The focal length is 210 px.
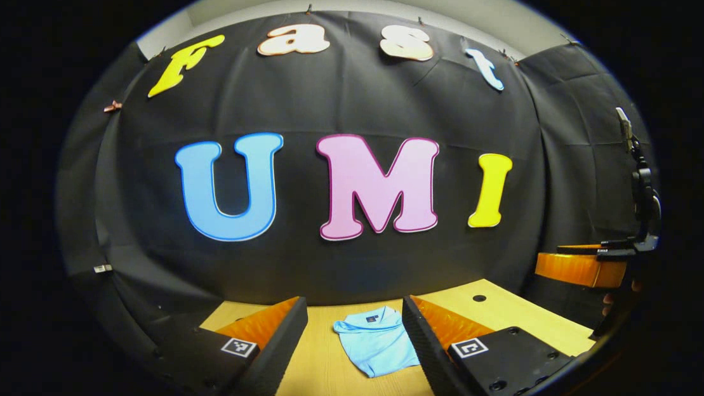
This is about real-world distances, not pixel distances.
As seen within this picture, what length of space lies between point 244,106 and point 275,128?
13.1cm

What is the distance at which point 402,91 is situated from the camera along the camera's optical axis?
20.26 inches

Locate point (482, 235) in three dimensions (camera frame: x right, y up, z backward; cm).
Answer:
(49.0, -15.3, -63.5)

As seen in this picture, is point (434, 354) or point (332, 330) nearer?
point (434, 354)

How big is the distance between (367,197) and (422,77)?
0.470 metres

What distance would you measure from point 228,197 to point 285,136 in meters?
0.237

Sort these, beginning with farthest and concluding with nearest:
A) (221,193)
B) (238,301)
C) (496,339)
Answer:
(238,301) → (221,193) → (496,339)

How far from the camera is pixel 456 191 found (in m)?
0.579

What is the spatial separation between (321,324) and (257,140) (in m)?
0.624

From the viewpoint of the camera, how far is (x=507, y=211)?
0.636m

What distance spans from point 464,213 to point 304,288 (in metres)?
0.590

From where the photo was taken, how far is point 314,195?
0.516m

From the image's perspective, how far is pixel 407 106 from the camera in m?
0.521

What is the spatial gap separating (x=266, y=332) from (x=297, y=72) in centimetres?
64.4

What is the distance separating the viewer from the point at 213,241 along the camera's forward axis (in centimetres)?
48.3

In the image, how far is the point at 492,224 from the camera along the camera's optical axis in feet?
2.082

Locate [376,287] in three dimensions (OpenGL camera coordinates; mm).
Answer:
(79, -336, -607)

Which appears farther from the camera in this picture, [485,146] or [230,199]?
[485,146]

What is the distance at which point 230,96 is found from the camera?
17.09 inches

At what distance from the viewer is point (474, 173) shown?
579 millimetres

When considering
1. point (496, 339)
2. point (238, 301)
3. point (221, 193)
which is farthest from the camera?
point (238, 301)

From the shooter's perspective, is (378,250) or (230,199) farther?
(378,250)

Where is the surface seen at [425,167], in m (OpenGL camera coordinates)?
(0.208, 0.100, -0.549)
